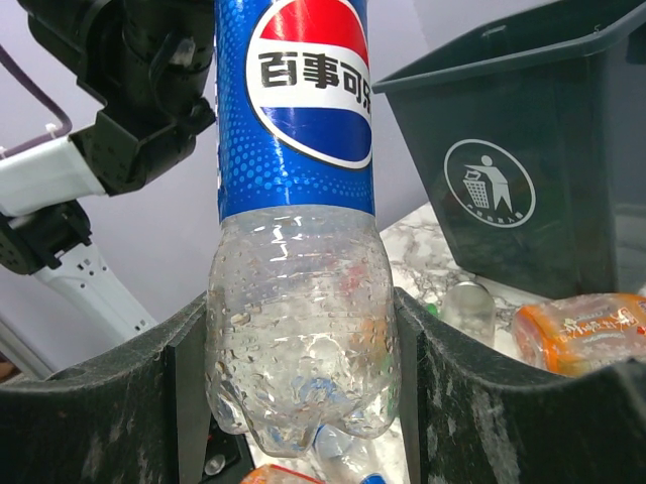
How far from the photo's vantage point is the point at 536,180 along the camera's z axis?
0.44 meters

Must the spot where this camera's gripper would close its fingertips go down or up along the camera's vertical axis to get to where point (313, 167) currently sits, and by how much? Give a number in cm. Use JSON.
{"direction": "up", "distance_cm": 4.1}

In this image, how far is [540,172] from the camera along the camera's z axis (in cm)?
42.9

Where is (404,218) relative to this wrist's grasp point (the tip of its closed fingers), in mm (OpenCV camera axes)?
(191, -83, 792)

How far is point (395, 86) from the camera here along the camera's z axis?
51.2cm

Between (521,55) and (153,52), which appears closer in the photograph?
(153,52)

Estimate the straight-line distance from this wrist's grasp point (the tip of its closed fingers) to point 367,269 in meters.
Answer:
0.04

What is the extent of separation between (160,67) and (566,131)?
1.190ft

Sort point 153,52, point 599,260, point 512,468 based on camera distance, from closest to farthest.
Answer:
1. point 512,468
2. point 153,52
3. point 599,260

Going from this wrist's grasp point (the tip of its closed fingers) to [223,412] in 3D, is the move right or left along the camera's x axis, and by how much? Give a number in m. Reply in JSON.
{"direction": "left", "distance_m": 0.023}

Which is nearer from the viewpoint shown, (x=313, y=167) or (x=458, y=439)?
(x=458, y=439)

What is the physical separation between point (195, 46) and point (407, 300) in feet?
0.70

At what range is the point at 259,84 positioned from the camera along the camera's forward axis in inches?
4.39

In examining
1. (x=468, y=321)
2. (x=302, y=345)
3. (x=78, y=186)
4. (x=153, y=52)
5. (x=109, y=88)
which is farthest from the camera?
(x=468, y=321)

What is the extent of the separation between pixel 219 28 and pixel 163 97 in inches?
6.46

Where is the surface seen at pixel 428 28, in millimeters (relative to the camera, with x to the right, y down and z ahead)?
(226, -479, 867)

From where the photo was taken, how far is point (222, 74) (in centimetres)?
12.2

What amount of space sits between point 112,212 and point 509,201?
0.68m

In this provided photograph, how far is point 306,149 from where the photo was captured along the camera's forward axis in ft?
0.36

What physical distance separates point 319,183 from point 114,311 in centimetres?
48.9

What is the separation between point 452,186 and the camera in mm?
553

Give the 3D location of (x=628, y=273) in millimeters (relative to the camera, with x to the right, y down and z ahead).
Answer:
(364, 35, 470)

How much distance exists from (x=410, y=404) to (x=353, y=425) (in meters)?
0.02

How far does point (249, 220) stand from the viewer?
0.360 feet

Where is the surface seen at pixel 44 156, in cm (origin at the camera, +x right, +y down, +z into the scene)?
(-25.2, -7.9, 35.0)

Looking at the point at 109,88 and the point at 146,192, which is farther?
the point at 146,192

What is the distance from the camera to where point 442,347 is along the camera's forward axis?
0.286 feet
